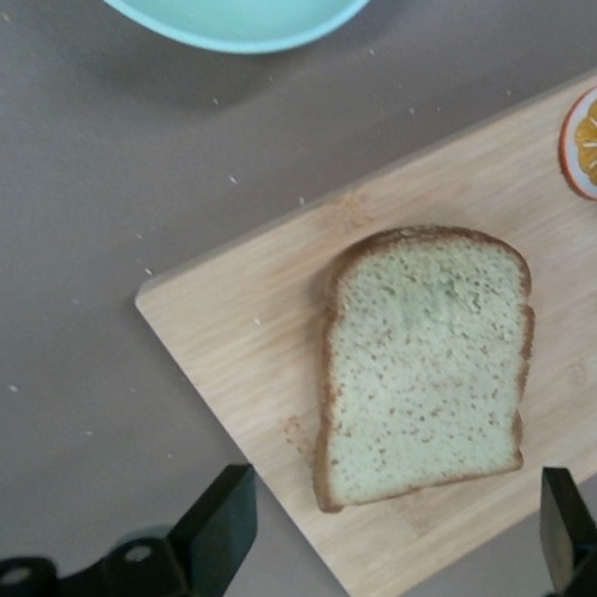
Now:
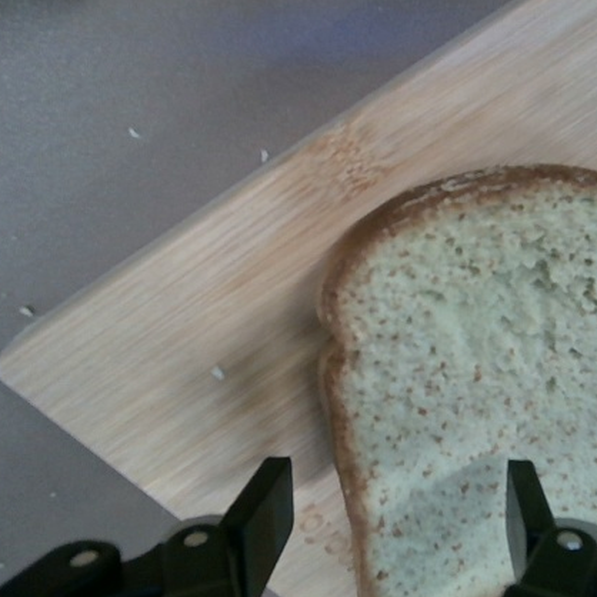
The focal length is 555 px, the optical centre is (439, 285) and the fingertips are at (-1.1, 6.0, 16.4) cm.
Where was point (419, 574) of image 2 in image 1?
[357, 466]
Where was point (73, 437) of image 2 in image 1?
[166, 349]
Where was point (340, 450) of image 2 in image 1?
[323, 374]
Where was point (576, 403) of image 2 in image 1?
[463, 367]
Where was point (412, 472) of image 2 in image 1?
[363, 395]
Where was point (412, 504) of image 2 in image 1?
[359, 416]
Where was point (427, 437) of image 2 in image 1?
[374, 374]
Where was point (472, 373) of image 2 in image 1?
[404, 338]
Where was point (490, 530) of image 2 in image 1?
[404, 442]
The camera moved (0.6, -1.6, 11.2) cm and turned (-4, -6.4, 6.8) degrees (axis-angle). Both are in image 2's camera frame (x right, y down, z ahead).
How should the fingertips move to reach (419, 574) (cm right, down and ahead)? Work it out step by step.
Same point in image 1: (357, 466)
Lens distortion: small
Without the rotation = (357, 466) rotated by (4, 6.4, -6.8) degrees = (440, 427)
Disparity in y = 427 - 574 = -147 px
Pixels from centre = 427 - 285 = 142 px
Depth = (focal length * move down - pixels from centre * move ahead) / disparity = (555 * (-1.6) - 142 * 11.2) / (-147) = (-888 - 1590.4) / (-147) = -2478.4 / (-147) = 16.9 cm
Right of the camera = (x - centre x) * depth / focal length = (419 - 439) * 16.9 / 555 = -0.6 cm
Down from the camera = (y - centre y) * depth / focal length = (574 - 285) * 16.9 / 555 = 8.8 cm
From the fingertips = (right, down, depth) - fingertips = (-0.6, 8.8, 16.9) - (-1.1, 6.0, 16.4) = (0.5, 2.8, 0.5) cm
Between the fingers? no
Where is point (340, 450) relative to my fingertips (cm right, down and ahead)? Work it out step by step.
Same point in image 1: (323, 374)
Lens distortion: small
Without the rotation = (323, 374) rotated by (4, 6.4, -6.8) degrees = (396, 343)
Disparity in y = 343 - 450 = -107 px
Pixels from centre = 343 - 285 = 58 px
Depth = (focal length * move down - pixels from centre * move ahead) / disparity = (555 * (-1.6) - 58 * 11.2) / (-107) = (-888 - 649.6) / (-107) = -1537.6 / (-107) = 14.4 cm
Right of the camera = (x - centre x) * depth / focal length = (340 - 439) * 14.4 / 555 = -2.6 cm
Down from the camera = (y - centre y) * depth / focal length = (450 - 285) * 14.4 / 555 = 4.3 cm
From the fingertips = (right, down, depth) - fingertips = (-2.6, 4.3, 14.4) - (-1.1, 6.0, 16.4) = (-1.5, -1.7, -2.0) cm
Between the fingers? no
